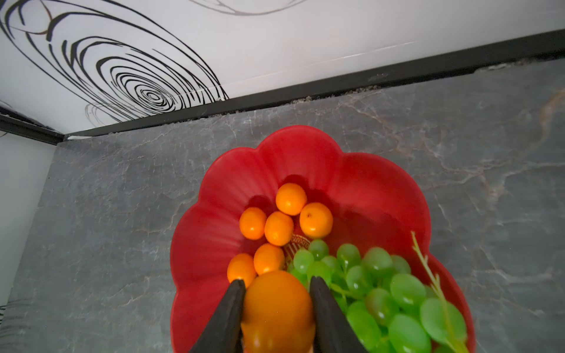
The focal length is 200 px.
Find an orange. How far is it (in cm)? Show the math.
Pixel: (277, 308)
Opposite edges: (244, 311), (312, 311)
Span in pixels = 312 − 244 = 68 px
Actual span ≈ 2.6 cm
Distance from the camera = focal length × actual span ÷ span in pixels = 200 × 2.6 ÷ 68 = 7.6 cm
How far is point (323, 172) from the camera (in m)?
0.194
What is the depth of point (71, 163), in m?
0.464
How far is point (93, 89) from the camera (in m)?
0.368
